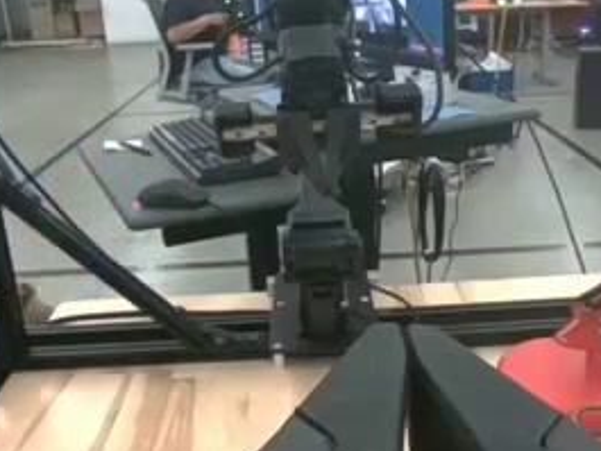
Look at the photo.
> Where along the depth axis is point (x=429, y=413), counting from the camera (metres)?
0.087 metres
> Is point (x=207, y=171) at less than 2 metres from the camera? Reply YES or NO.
YES
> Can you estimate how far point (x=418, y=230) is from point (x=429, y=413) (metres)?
1.747 metres
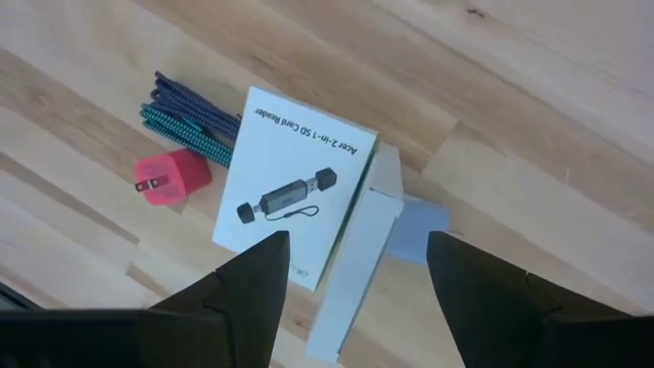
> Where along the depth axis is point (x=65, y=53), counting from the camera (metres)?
0.259 metres
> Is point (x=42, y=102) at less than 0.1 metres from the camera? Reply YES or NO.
NO
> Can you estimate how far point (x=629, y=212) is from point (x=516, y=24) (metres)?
0.141 metres
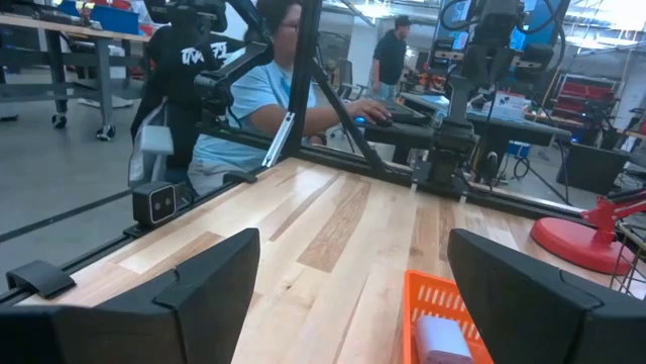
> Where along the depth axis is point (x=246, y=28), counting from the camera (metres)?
0.965 metres
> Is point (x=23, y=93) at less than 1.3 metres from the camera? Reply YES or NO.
NO
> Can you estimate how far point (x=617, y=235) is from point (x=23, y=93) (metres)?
3.542 metres
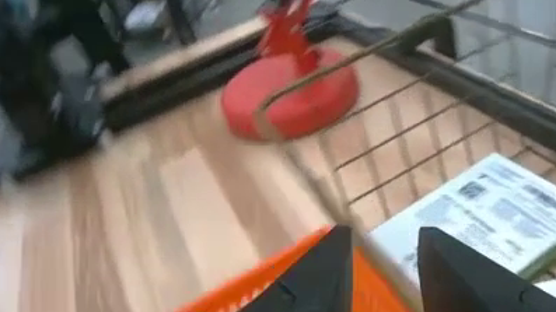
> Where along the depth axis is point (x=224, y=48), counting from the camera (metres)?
0.618 metres
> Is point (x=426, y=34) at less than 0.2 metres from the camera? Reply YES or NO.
NO
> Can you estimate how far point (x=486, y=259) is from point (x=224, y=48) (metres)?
0.571 metres
